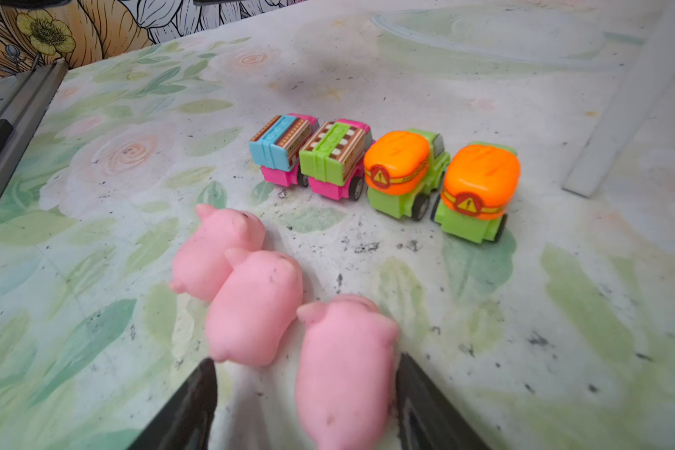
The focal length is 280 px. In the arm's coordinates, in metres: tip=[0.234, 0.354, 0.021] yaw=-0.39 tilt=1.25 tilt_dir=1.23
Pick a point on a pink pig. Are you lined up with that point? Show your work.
Pink pig: at (230, 228)
Where the gripper would land, going straight down: (303, 375)
Offset right in the picture ≈ -0.030 m
Offset up in the picture ≈ 0.052 m
Picture right, in the arm's axes = (cos(yaw), sin(yaw)) = (cos(-0.39), sin(-0.39)) = (0.925, -0.380)
Picture up, in the arm's axes = (-sin(yaw), cos(yaw)) = (0.380, 0.925)
Move = offset right * picture right + offset up * picture up = -0.030 * (0.925, -0.380) + 0.052 * (0.380, 0.925) = (-0.008, 0.059) m
Target = tip + move = (0.234, 0.354) + (-0.008, 0.059) = (0.226, 0.413) m
Length of the move = sqrt((-0.008)^2 + 0.059^2) = 0.060 m
Lined up (within 0.02 m)? 0.060 >= 0.02, so no
